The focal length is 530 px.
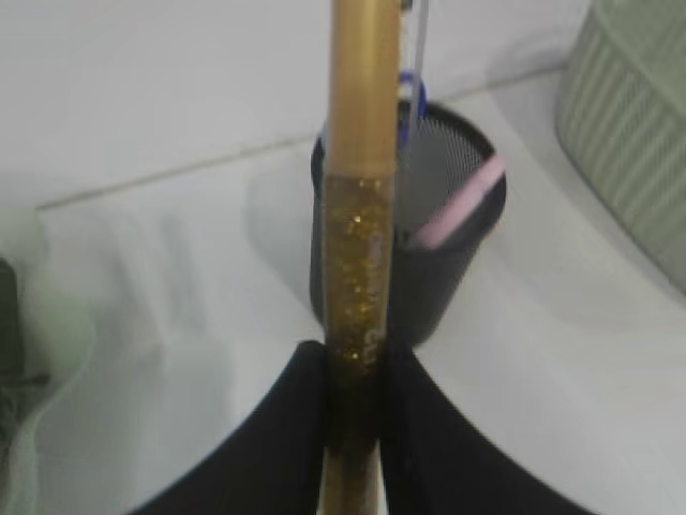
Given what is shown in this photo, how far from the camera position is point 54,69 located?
410 mm

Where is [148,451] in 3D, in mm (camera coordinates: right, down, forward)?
(-95, 103, 260)

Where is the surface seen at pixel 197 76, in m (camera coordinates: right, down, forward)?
(-0.115, -0.130, 0.421)

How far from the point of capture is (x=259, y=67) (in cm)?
43.4

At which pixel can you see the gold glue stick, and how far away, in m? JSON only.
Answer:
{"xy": [361, 269], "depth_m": 0.099}

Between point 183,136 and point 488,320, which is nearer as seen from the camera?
point 488,320

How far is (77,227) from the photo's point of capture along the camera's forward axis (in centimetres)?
33.0

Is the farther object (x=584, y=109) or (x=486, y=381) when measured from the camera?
(x=584, y=109)

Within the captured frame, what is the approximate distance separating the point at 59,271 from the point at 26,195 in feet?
0.22

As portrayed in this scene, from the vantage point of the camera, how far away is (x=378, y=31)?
3.48 inches

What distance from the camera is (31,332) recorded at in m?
0.25

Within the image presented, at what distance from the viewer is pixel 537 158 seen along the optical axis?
0.41m

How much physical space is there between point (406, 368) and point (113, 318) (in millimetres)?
242

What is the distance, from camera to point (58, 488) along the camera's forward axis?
247mm

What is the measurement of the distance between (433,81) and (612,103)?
16.7 centimetres

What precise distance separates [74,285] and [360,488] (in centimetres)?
25.2

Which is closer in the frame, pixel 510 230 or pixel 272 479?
pixel 272 479

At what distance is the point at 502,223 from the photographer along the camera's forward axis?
36.5 cm
